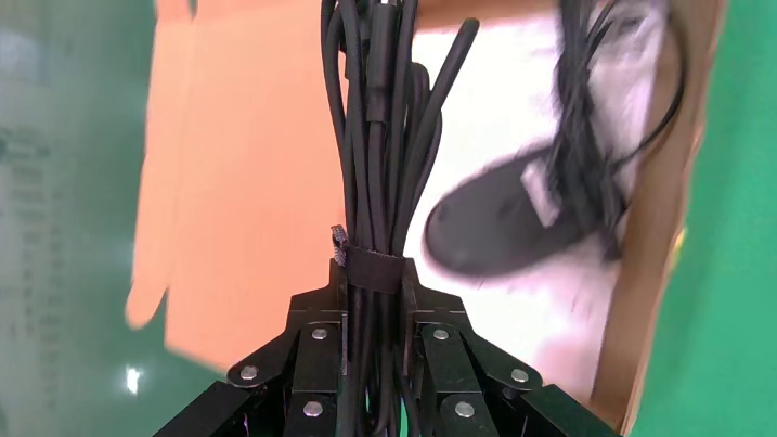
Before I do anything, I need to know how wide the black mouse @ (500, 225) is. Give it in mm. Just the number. 76
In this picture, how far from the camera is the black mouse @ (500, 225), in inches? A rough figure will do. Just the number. 11
